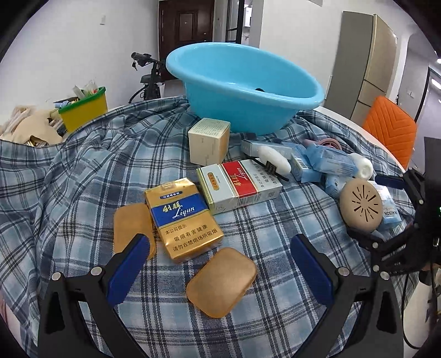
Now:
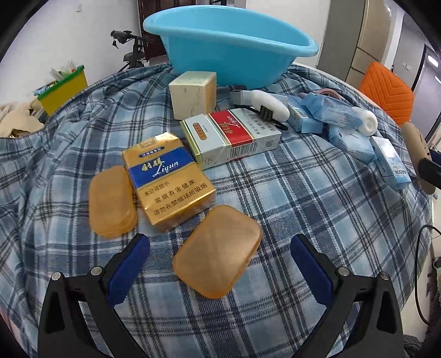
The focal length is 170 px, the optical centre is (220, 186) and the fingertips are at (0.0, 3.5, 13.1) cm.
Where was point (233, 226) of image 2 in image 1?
[234, 264]
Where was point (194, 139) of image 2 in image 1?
[208, 188]
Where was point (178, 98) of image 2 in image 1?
[195, 144]
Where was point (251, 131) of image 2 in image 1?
[256, 184]
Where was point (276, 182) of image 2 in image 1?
[273, 228]
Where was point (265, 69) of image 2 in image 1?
[273, 119]
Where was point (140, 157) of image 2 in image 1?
[161, 198]
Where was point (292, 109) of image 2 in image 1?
[294, 160]
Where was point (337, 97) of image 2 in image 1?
[338, 145]
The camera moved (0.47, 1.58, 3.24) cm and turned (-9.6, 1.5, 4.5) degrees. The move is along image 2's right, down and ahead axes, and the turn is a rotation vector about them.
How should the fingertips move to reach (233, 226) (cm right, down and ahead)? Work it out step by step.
In image 1: (234, 264)
Lens distortion: small
With the camera's turn undone = (234, 264) rotated by (9.6, -1.5, -4.5) degrees = (233, 231)
Parallax in y = 231 - 226 = 5 px, too small to triangulate
Estimated depth: about 10.9 cm
Right of the camera = (x - centre x) * depth / focal length = (233 - 220) * 10.9 / 170 = 0.8 cm
Down from the camera = (y - centre y) * depth / focal length = (226 - 186) * 10.9 / 170 = 2.6 cm
From the fingertips = (right, down, depth) - fingertips = (0.8, 2.6, 10.9) - (0.0, 3.5, 13.1) = (0.8, -0.9, -2.2) cm
Between the fingers? maybe
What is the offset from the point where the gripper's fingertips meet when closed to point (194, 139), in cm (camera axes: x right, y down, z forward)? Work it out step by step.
In image 1: (208, 188)
Lens distortion: too large to triangulate
Estimated depth: about 14.6 cm
Right of the camera: about -2.3 cm
Down from the camera: about -4.2 cm
From the fingertips = (right, down, depth) - fingertips = (-2.3, -4.2, 14.6) - (0.0, 3.5, 13.1) = (-2.3, -7.7, 1.5) cm
Between the fingers? no
